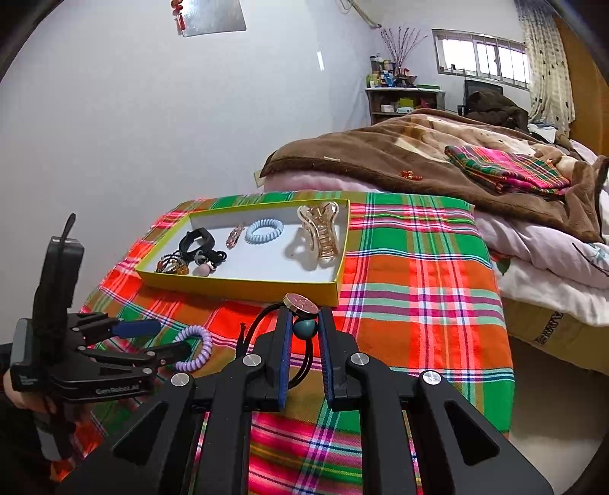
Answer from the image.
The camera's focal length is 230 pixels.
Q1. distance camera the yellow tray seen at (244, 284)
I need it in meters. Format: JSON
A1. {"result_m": 0.217}

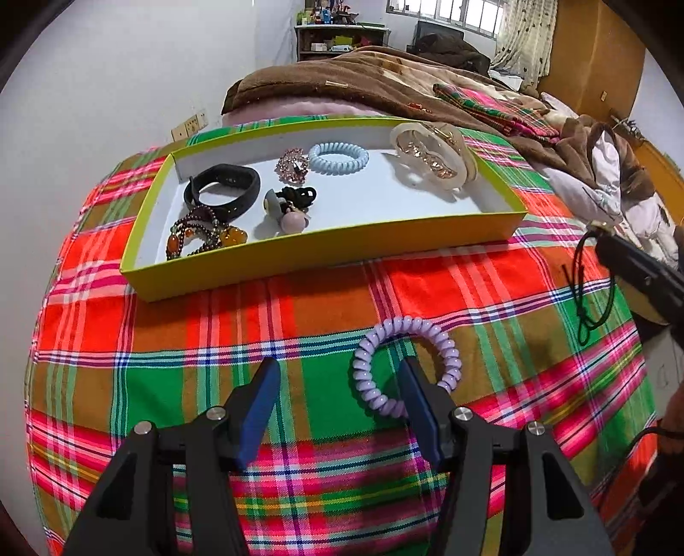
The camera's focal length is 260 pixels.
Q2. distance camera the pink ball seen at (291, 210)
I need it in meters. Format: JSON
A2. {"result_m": 0.162}

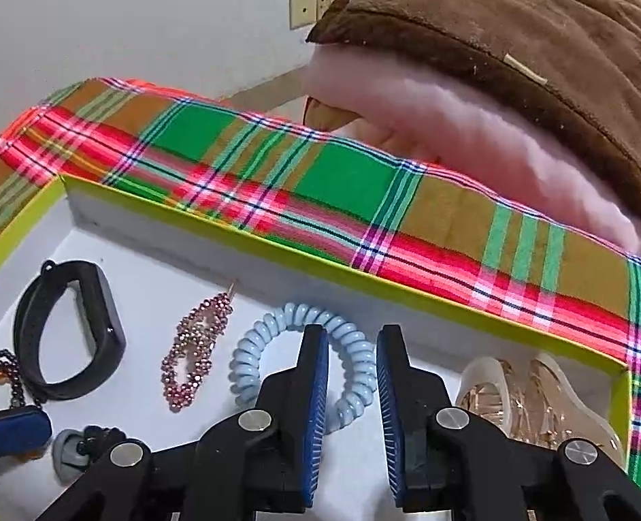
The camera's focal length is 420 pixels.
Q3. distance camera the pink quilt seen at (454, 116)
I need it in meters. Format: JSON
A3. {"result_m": 0.296}

